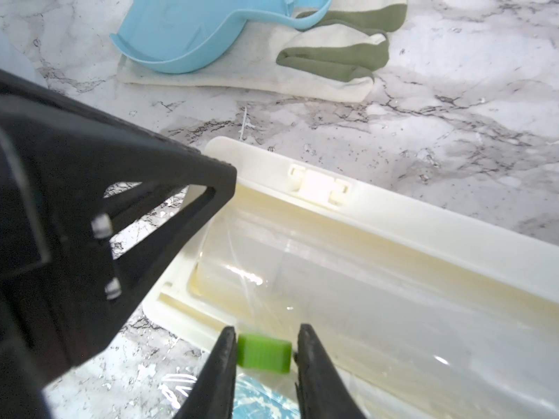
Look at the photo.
(1) Am I right that pixel (292, 175) is closer to the camera than pixel (216, 101), or not?
Solution: yep
(2) Find the distance between pixel (128, 341) and pixel (378, 132).
Solution: about 25.3 cm
(3) Give me the depth of pixel (399, 52).
Solution: about 20.6 cm
